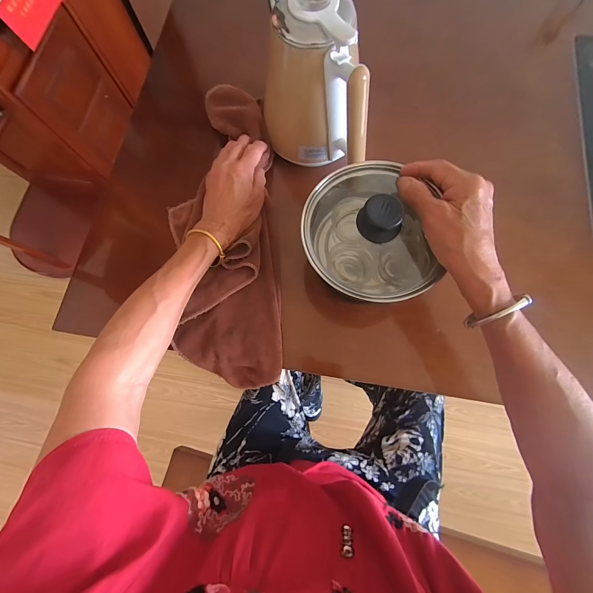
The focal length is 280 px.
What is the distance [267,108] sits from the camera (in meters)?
0.38

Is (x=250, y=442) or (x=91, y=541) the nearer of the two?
(x=91, y=541)

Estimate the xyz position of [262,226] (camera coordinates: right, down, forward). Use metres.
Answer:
(-0.046, -0.095, 0.381)

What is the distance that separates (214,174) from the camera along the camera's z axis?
360mm

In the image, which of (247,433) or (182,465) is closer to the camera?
(247,433)

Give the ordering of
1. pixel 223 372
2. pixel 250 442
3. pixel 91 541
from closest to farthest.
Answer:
pixel 91 541 < pixel 223 372 < pixel 250 442

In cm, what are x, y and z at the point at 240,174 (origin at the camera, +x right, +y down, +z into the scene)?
(-7.0, -15.1, 34.8)

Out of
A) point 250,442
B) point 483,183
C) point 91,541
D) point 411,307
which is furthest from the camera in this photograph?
point 250,442

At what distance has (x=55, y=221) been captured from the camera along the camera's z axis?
4.015 ft

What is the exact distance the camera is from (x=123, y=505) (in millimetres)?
195

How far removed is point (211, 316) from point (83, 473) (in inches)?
7.78

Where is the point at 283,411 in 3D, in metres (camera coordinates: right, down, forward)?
(-0.025, 0.221, 0.539)

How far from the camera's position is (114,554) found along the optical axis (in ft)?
0.57

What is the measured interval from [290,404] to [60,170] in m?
1.31

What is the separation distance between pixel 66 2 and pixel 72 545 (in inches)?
52.71

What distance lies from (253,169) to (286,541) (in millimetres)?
405

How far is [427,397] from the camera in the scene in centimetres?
53.0

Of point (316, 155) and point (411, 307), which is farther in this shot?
point (411, 307)

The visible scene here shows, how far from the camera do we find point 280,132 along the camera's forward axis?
40.0 cm

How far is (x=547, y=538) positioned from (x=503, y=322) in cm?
18.0

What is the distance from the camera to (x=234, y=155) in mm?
366

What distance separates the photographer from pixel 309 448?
1.592 ft

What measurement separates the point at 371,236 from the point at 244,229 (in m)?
0.17
